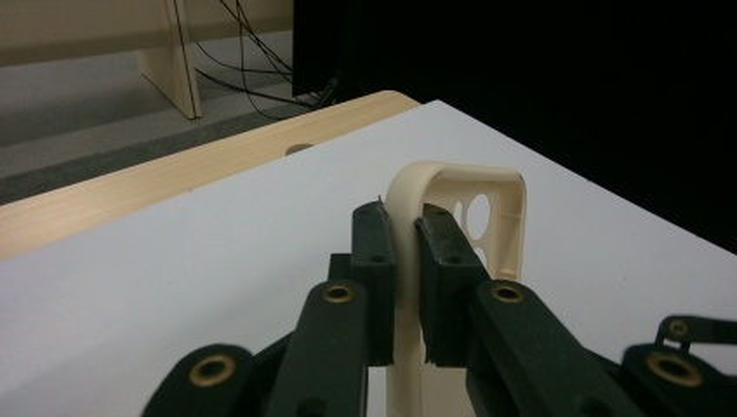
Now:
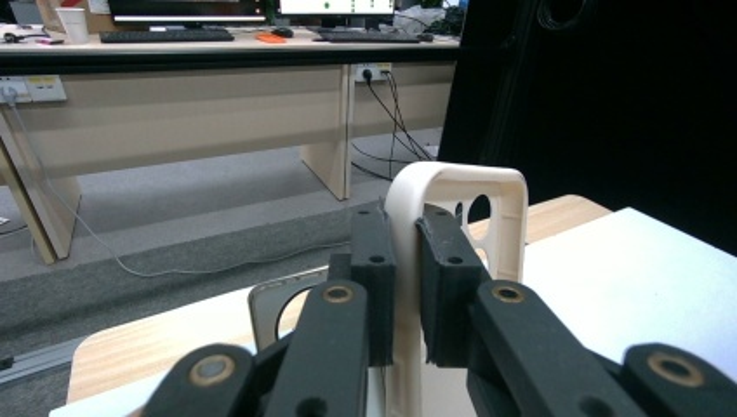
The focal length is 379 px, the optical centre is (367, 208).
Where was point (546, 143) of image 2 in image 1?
[399, 41]
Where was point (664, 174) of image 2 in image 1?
[501, 70]
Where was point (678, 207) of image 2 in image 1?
[512, 103]
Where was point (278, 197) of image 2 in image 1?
[111, 120]
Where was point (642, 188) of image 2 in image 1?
[483, 86]
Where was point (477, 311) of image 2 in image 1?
on the gripper
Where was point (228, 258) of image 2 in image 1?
hidden
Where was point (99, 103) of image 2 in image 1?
out of view
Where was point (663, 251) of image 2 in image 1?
[457, 143]
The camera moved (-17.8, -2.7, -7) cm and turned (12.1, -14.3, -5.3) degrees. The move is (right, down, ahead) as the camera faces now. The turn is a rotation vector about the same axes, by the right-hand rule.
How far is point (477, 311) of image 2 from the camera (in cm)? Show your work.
Same point in image 1: it moves with the camera, so can't triangulate
Depth ≈ 7.1 cm
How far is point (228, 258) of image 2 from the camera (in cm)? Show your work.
Same point in image 1: hidden, so can't triangulate
Depth ≈ 148.3 cm
